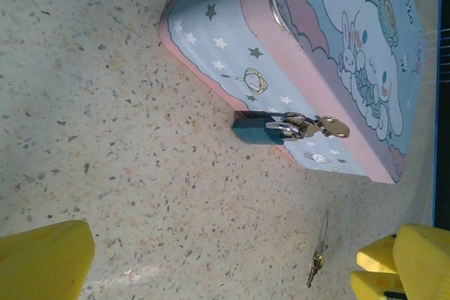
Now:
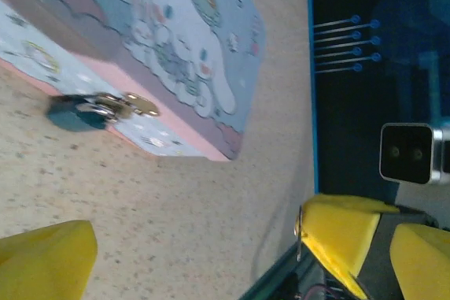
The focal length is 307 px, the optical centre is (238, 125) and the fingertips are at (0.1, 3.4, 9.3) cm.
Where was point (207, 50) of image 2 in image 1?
[387, 71]
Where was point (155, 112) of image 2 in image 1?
[343, 135]
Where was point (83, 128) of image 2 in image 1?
[261, 142]
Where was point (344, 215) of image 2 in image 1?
out of view
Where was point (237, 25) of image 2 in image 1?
[408, 43]
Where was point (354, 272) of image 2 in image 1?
out of view
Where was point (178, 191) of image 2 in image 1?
[318, 204]
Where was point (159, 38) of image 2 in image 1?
[358, 63]
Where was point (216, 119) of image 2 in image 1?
[389, 141]
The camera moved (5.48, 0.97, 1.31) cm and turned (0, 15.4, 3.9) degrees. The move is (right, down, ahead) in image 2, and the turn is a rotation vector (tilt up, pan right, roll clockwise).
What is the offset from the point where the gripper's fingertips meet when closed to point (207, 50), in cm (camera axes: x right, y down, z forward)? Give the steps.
Match in image 1: (387, 71)
Lens distortion: small
Without the rotation = (387, 71) rotated by (0, -15.4, -3.9) degrees = (291, 69)
Shift in x = 291 - 207 = 84 px
Pixels from centre = 291 - 238 = 53 px
Depth = (focal length × move right - pixels from centre × move ahead) / shift = (307 × 5.48 - 53 × 1.31) / 84 = (1682.36 - 69.43) / 84 = 1612.93 / 84 = 19.2 cm
Right of the camera = (x - centre x) × depth / focal length = (207 - 238) × 19.2 / 307 = -1.9 cm
Down from the camera = (y - centre y) × depth / focal length = (50 - 125) × 19.2 / 307 = -4.7 cm
From the fingertips = (right, down, depth) - fingertips = (-1.9, -4.7, 19.2) - (0.1, 3.4, 9.3) = (-2.0, -8.1, 9.9) cm
Would closing now pinch that exact spot? no
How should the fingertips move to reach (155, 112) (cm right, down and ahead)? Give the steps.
Match in image 1: (343, 135)
Lens distortion: small
Without the rotation = (343, 135) rotated by (0, -15.4, -3.9) degrees = (257, 130)
Shift in x = 257 - 155 = 102 px
Pixels from centre = 257 - 238 = 19 px
Depth = (focal length × move right - pixels from centre × move ahead) / shift = (307 × 5.48 - 19 × 1.31) / 102 = (1682.36 - 24.89) / 102 = 1657.47 / 102 = 16.2 cm
Right of the camera = (x - centre x) × depth / focal length = (155 - 238) × 16.2 / 307 = -4.4 cm
Down from the camera = (y - centre y) × depth / focal length = (112 - 125) × 16.2 / 307 = -0.7 cm
From the fingertips = (right, down, depth) - fingertips = (-4.4, -0.7, 16.2) - (0.1, 3.4, 9.3) = (-4.5, -4.1, 6.9) cm
Would closing now pinch that exact spot? no
